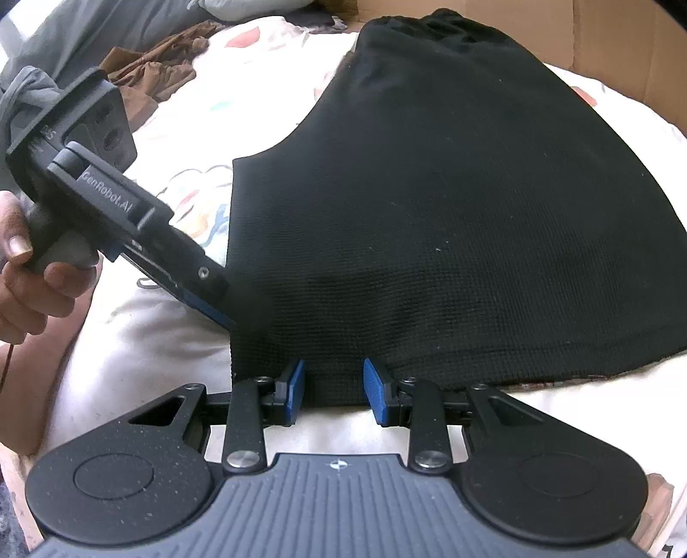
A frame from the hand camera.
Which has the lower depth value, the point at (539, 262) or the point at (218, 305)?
the point at (218, 305)
